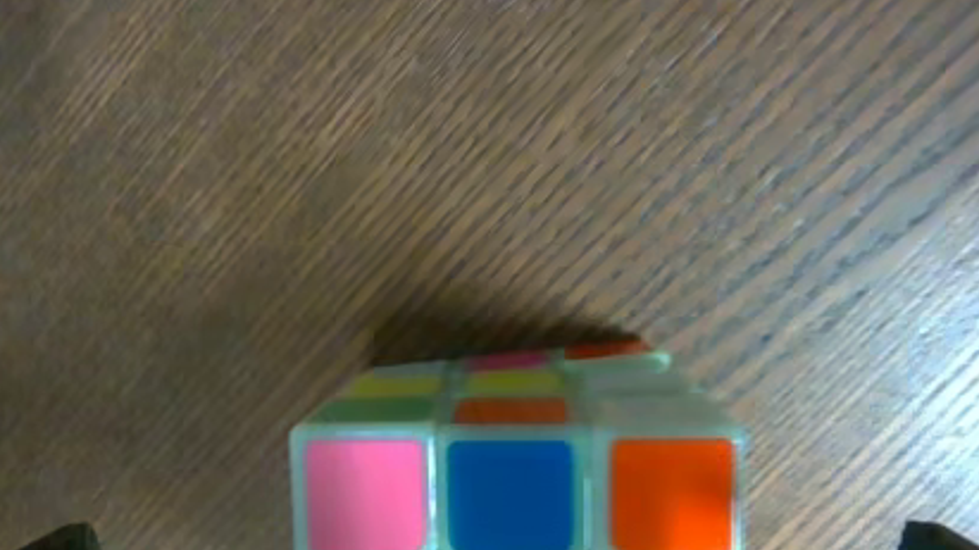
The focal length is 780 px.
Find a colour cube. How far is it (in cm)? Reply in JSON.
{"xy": [518, 479], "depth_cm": 9.4}
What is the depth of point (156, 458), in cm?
15.8
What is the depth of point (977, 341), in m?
0.145
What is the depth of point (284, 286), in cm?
15.4
